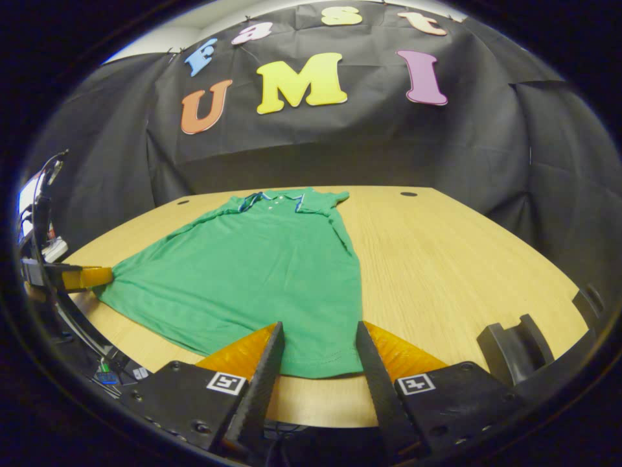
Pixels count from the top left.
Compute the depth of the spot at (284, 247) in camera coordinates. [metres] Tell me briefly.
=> In camera coordinates, the spot at (284, 247) has a depth of 0.313 m.
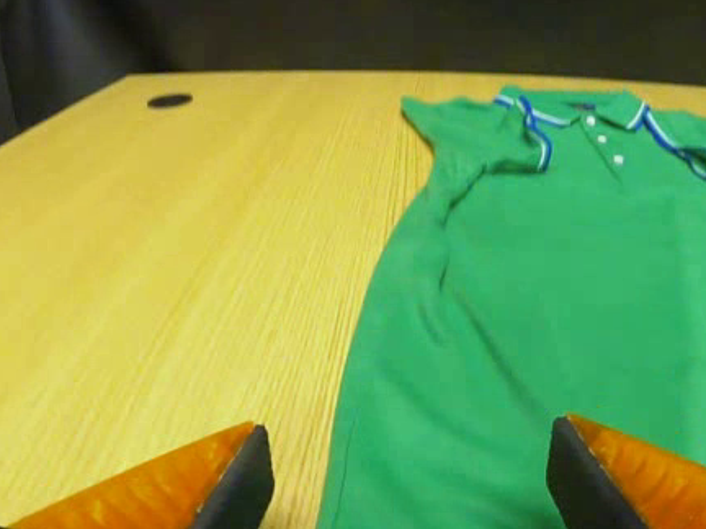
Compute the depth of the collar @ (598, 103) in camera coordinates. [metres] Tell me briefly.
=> In camera coordinates, the collar @ (598, 103) has a depth of 0.456 m.
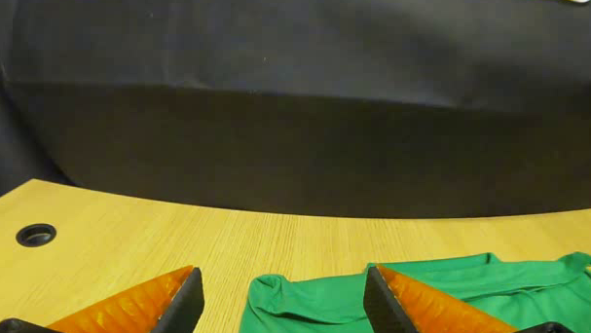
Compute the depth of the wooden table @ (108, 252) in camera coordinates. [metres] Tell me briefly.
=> In camera coordinates, the wooden table @ (108, 252) has a depth of 0.286 m.
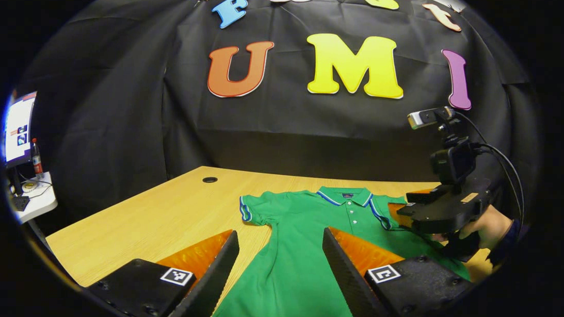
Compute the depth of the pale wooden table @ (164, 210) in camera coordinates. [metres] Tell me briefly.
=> In camera coordinates, the pale wooden table @ (164, 210) has a depth of 0.302 m.
